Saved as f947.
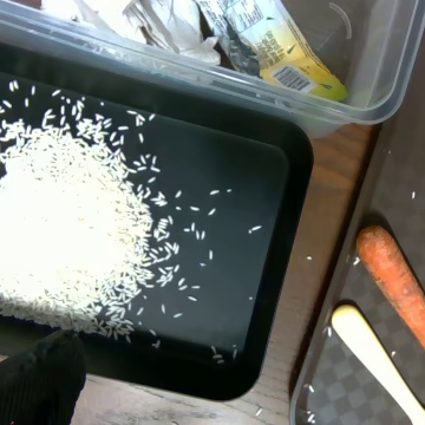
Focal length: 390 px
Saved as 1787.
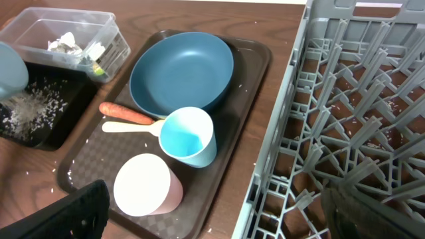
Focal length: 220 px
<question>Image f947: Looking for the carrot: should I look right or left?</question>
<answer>right</answer>
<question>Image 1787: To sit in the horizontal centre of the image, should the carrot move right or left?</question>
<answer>right</answer>
